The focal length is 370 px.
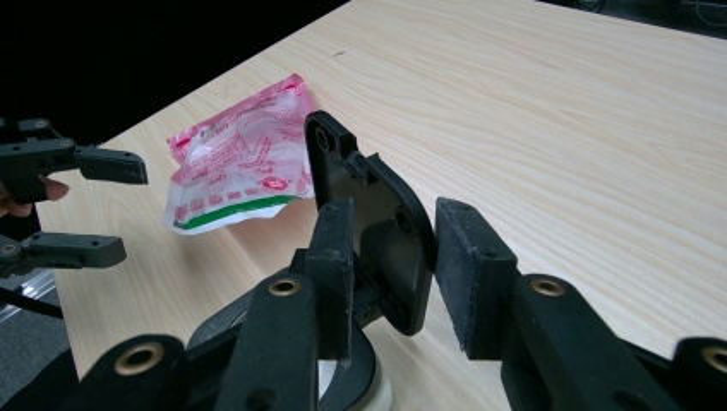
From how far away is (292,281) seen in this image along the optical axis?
0.07 metres

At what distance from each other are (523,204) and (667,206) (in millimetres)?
93

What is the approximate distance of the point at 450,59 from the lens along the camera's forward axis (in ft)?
1.36

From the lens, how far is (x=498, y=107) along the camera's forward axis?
0.35 metres

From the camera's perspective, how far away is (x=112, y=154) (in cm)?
24.4

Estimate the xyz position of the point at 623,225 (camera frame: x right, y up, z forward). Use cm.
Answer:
(17.8, -1.4, 25.3)

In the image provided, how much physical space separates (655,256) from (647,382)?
0.785 ft

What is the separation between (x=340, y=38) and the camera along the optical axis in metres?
0.50

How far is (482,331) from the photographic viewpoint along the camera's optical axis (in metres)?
0.08

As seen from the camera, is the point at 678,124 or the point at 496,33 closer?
the point at 678,124

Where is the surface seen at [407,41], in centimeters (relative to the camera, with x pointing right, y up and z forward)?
(5.4, 20.1, 45.7)

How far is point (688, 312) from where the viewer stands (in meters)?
0.21

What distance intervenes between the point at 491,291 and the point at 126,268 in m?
0.34

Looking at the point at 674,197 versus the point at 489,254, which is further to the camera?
the point at 674,197

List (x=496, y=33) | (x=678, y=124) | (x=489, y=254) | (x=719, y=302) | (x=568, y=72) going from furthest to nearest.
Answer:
1. (x=496, y=33)
2. (x=568, y=72)
3. (x=678, y=124)
4. (x=719, y=302)
5. (x=489, y=254)

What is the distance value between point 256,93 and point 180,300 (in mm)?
268

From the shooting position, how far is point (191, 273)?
30.1 centimetres
